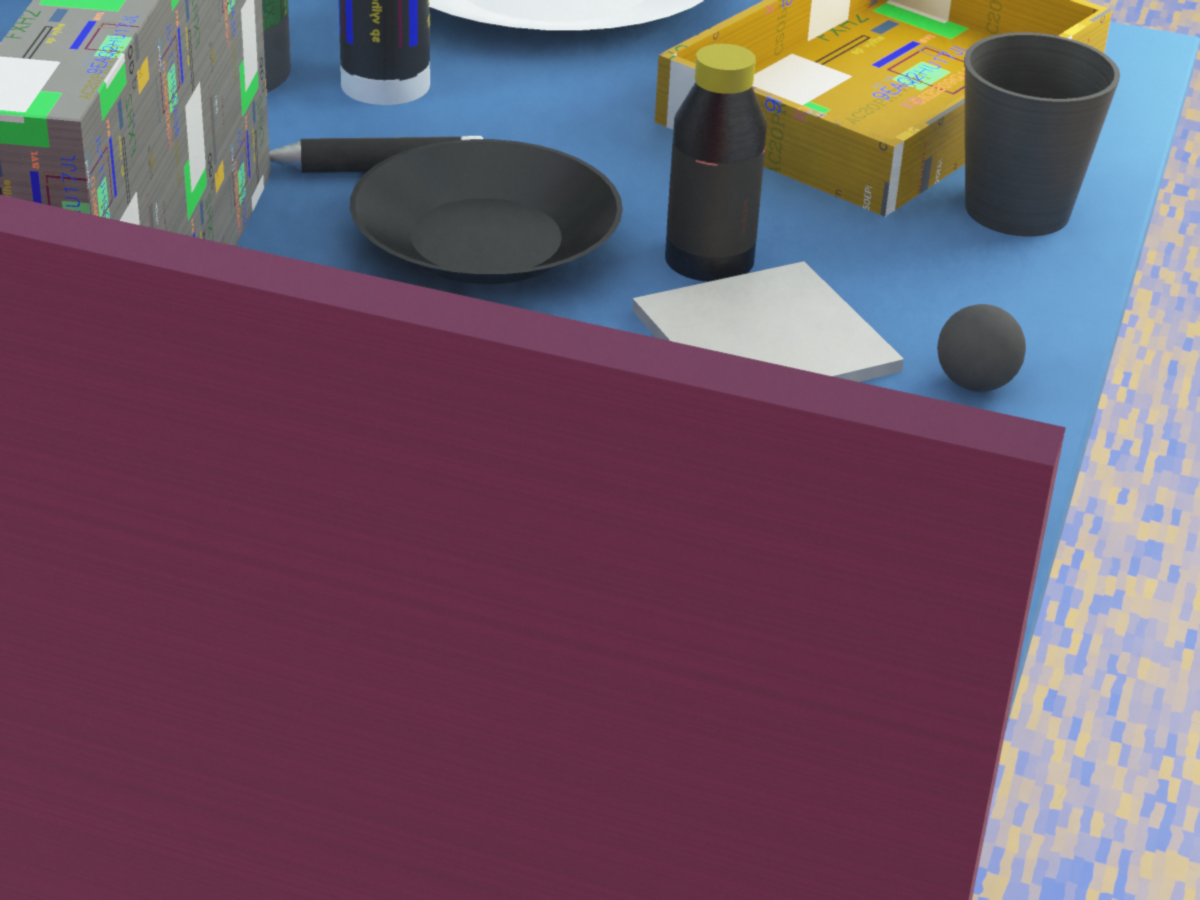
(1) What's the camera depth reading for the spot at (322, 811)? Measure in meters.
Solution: 0.791 metres
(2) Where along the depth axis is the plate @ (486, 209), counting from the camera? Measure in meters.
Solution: 1.221 metres
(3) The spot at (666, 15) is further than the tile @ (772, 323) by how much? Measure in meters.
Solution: 0.259 metres
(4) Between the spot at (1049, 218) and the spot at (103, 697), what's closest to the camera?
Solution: the spot at (103, 697)
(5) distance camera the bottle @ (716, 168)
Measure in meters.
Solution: 1.138 metres
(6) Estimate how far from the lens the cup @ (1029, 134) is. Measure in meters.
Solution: 1.184 metres
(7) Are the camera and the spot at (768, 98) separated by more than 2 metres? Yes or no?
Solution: no
